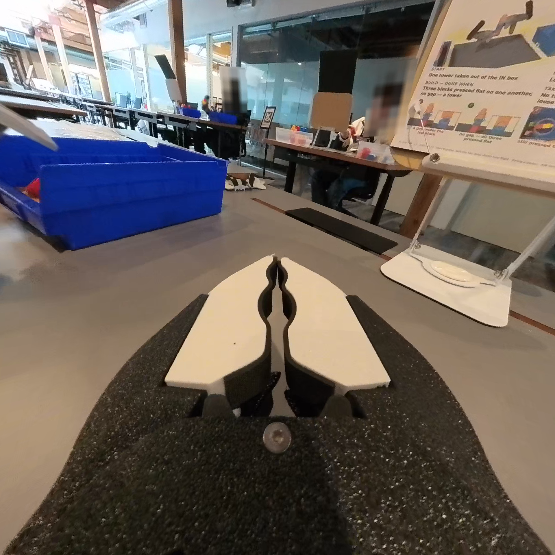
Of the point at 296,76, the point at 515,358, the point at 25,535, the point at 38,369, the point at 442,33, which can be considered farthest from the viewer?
the point at 296,76

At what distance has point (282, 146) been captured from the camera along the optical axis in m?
2.110

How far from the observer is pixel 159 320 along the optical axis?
221 mm

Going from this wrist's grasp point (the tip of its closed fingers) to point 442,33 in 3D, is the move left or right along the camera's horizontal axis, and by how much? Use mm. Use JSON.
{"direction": "right", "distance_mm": 227}

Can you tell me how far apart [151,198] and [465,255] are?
3.025m

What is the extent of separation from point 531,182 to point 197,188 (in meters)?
0.467

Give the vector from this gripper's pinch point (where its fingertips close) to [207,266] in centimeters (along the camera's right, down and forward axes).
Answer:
(-9.4, -0.4, 16.9)

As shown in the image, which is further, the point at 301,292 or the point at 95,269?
the point at 95,269

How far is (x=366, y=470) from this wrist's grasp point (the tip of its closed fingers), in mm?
111

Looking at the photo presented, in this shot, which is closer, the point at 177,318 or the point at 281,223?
the point at 177,318

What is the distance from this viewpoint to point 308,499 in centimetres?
4.1

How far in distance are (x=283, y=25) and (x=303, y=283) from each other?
591.0 centimetres

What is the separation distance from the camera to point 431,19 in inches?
107.30

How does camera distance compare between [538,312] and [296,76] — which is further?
[296,76]

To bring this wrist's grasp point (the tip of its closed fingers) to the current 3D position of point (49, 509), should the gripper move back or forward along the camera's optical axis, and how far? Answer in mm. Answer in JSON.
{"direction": "back", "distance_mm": 101}

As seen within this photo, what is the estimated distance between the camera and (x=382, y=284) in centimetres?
34.0

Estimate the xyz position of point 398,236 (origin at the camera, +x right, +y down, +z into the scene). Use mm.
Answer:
(283, -95, 543)

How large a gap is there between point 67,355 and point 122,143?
45.2 centimetres

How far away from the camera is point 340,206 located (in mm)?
2500

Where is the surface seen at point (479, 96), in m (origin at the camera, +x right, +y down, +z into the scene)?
(0.267, -0.239, 0.307)

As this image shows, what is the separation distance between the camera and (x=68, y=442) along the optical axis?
0.134 metres

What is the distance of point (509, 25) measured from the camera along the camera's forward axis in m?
0.287

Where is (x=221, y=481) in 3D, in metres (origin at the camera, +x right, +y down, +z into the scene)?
(-0.010, 0.037, 0.042)

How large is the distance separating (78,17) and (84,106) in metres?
1.893

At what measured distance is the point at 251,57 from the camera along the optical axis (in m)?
4.690

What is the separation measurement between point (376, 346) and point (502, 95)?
0.423 m

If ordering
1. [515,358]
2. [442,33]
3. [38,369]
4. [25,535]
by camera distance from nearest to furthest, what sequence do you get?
[25,535], [38,369], [515,358], [442,33]
